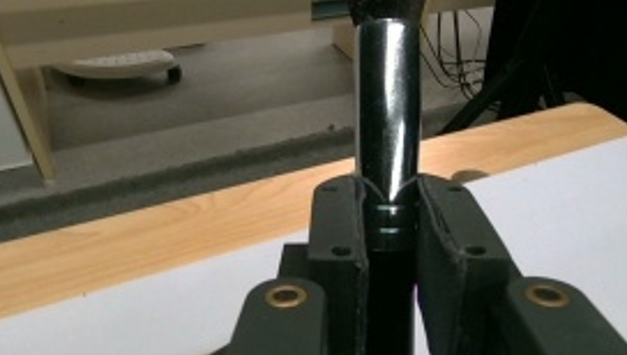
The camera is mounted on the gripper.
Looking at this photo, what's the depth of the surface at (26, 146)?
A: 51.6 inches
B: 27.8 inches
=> A
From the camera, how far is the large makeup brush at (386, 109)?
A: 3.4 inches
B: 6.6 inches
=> A
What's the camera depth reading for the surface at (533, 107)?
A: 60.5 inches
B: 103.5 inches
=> A
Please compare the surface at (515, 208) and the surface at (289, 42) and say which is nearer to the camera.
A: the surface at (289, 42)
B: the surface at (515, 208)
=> B
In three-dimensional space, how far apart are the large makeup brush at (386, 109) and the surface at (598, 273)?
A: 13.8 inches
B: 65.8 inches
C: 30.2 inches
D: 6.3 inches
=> A
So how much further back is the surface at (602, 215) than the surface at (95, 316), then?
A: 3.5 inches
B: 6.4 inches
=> A
